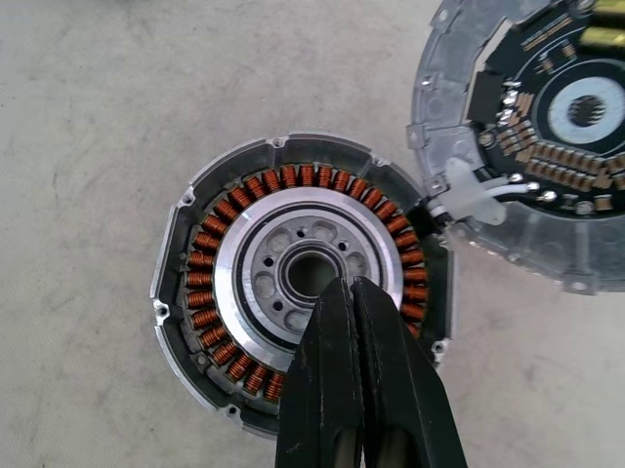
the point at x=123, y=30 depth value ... 18 cm
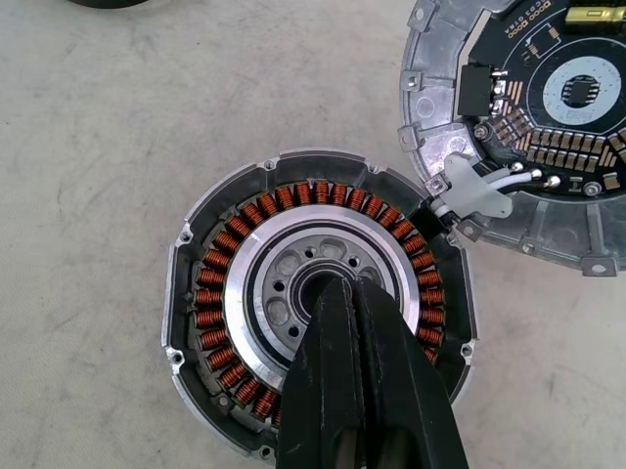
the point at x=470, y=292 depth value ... 13 cm
